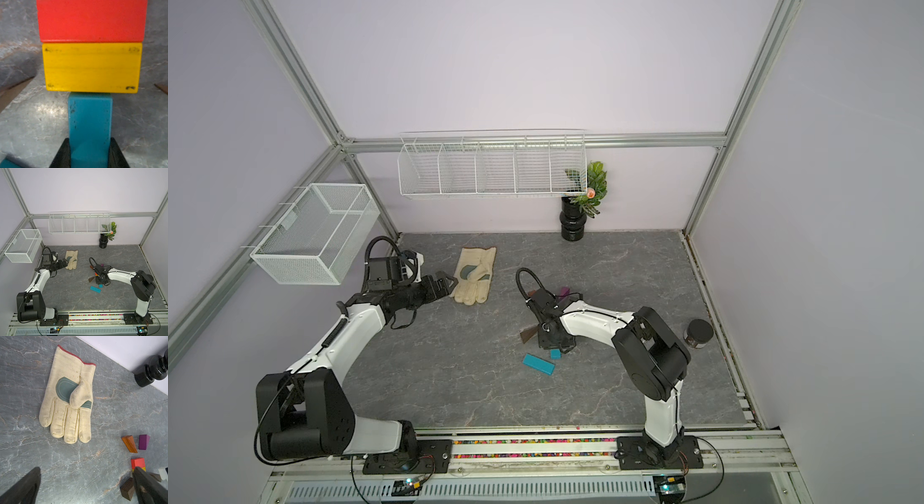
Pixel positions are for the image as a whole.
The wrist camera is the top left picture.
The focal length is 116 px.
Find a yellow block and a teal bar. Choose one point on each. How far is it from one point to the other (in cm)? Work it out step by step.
Yellow block: at (91, 67), depth ≈ 7.0 cm
Teal bar: at (89, 115), depth ≈ 7.5 cm
Difference in the image plane ≈ 2.9 cm
Depth difference = 7.5 - 7.0 = 0.5 cm
Straight-line distance = √(difference in the image plane² + depth difference²) = √(2.9² + 0.5²) = 2.9 cm
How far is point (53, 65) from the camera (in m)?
0.072
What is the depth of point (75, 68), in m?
0.071
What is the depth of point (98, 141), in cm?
7.9
